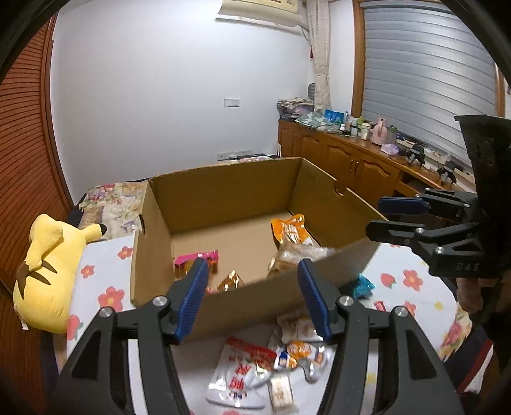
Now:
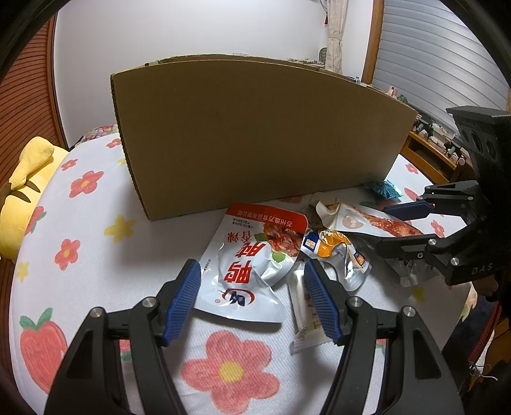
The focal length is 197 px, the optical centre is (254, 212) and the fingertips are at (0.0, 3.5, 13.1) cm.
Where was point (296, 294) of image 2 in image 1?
[271, 391]
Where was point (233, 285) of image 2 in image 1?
[234, 389]
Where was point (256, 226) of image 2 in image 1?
[245, 354]
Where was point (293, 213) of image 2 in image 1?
[267, 348]
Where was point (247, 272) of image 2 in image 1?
[242, 383]
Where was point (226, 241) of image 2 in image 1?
[228, 361]
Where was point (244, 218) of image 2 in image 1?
[238, 348]
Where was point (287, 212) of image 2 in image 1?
[264, 348]
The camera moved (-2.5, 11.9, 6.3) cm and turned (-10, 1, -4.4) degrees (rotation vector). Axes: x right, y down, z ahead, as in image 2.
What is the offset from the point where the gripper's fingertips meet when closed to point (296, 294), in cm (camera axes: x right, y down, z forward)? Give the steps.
Same point in image 1: (271, 391)
Lens distortion: too large to triangulate
Depth by eye ≈ 11.5 cm
Right of the camera ≈ 2.7 cm
Down from the camera ≈ 5.3 cm
From the fingertips = (right, down, depth) − fingertips = (2.7, 5.3, 11.5) − (0.0, 3.5, 13.1) = (2.7, 1.8, -1.6) cm
Would the fingertips close on that exact spot? maybe
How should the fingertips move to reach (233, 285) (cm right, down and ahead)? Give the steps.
Same point in image 1: (234, 389)
Lens distortion: too large to triangulate
Depth by eye ≈ 11.7 cm
Right of the camera ≈ -1.3 cm
Down from the camera ≈ 4.6 cm
From the fingertips = (right, down, depth) − fingertips = (-1.3, 4.6, 11.7) − (0.0, 3.5, 13.1) = (-1.3, 1.1, -1.4) cm
Would the fingertips close on that exact spot? yes
